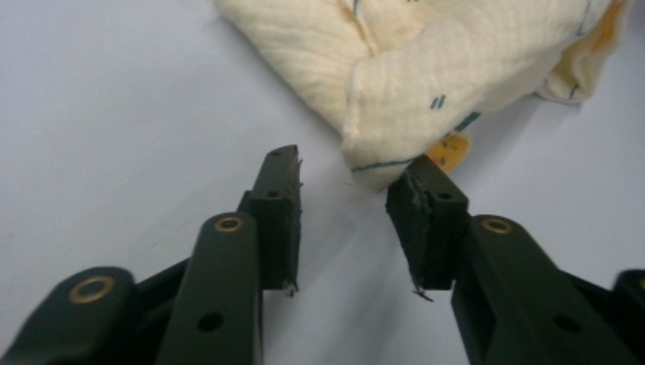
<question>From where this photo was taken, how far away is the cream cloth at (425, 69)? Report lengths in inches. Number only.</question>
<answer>3.3</answer>
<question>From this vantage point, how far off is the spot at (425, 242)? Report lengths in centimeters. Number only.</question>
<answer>7.7</answer>
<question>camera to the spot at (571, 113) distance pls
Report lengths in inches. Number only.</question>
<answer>6.3</answer>
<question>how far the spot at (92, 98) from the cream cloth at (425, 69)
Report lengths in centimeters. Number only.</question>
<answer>12.3</answer>
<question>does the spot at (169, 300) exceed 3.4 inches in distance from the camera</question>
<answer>No</answer>
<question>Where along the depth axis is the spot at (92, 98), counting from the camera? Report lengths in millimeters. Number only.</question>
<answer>126</answer>
